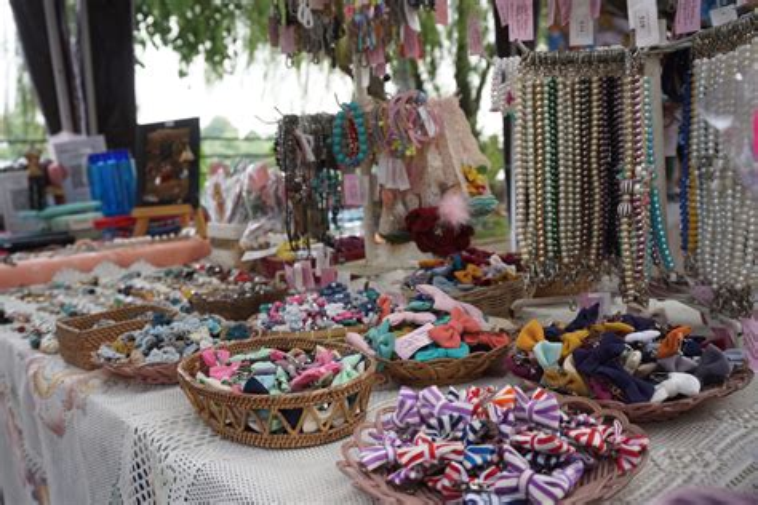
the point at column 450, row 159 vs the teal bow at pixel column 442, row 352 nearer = teal bow at pixel column 442, row 352
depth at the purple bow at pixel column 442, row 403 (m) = 1.23
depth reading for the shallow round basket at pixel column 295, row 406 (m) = 1.30
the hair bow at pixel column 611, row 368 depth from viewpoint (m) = 1.32
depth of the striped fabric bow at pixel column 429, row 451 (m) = 1.15
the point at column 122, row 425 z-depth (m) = 1.48
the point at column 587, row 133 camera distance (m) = 1.64
